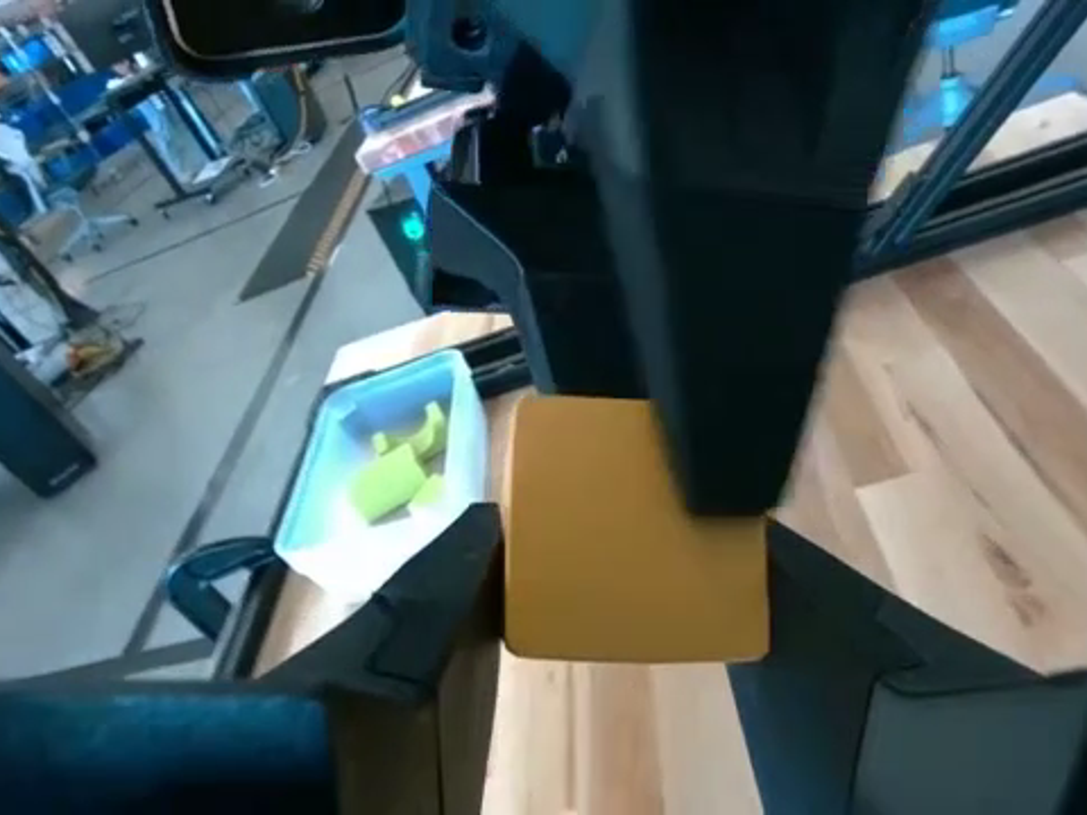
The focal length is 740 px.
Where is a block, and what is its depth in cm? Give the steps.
Position in the image: (635, 576)
Edges: (634, 401), (634, 662)
Span in pixels = 662 − 401 = 261 px
Physical span ≈ 3.1 cm
Distance from the camera = focal length × physical span / span in pixels = 740 × 3.1 / 261 = 8.8 cm
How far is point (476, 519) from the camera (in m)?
0.10
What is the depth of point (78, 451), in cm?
297.2
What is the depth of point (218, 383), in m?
3.12
